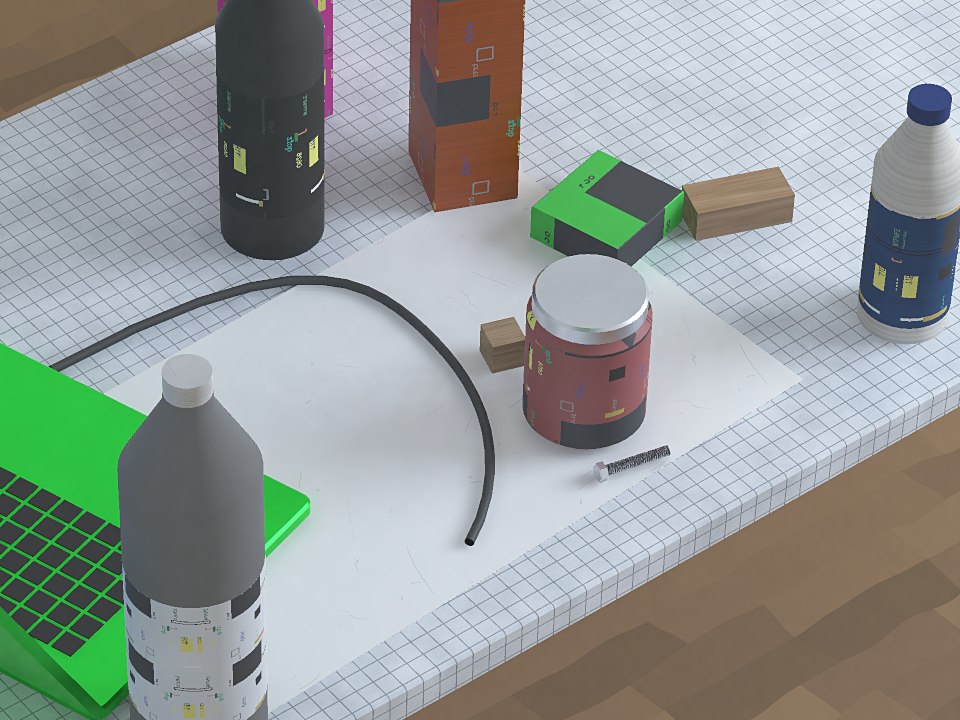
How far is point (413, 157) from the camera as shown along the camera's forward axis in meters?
3.013

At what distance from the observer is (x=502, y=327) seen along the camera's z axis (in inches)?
112.22

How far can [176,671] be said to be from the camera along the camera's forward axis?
250.5 centimetres

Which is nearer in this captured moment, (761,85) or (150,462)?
(150,462)

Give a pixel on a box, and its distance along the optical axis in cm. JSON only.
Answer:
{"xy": [607, 211], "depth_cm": 293.7}

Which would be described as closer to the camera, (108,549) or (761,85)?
(108,549)

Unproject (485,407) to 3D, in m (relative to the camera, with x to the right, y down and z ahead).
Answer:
(0.004, 0.033, 2.827)

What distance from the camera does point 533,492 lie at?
2.766 metres

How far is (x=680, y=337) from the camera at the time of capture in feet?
9.463

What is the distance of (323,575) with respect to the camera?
270.4 centimetres

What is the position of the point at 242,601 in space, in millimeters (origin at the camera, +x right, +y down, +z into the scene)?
(-145, 148, 2480)

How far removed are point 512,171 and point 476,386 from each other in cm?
20.5

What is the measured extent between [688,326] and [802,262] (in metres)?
0.112

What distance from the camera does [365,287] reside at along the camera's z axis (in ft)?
9.532

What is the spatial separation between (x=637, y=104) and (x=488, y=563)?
0.502m

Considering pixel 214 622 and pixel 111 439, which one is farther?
pixel 111 439

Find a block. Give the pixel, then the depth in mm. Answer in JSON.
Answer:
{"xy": [737, 203], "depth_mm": 2954}

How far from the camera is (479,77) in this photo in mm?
2902

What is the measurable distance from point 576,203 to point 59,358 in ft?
1.289
